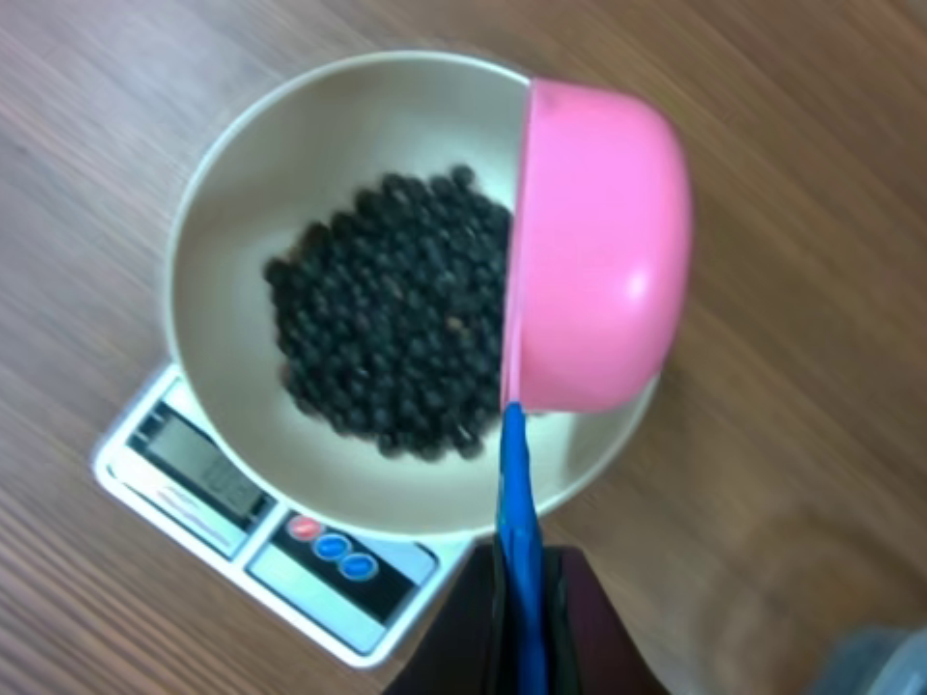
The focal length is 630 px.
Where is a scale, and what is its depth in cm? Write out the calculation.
Position in the image: (350, 585)
Opposite edges: (124, 413), (422, 611)
Size in pixels = √((422 - 124)² + (611 - 413)²) = 358 px
True size ≈ 15.6 cm
Distance from the camera = focal length × true size / size in pixels = 630 × 15.6 / 358 = 27.5 cm
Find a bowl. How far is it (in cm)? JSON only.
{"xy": [410, 112], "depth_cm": 24.5}
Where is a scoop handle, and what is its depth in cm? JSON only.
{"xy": [512, 539], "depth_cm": 8.6}
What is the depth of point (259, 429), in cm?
21.9
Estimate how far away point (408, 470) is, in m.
0.254
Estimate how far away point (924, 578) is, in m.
0.342
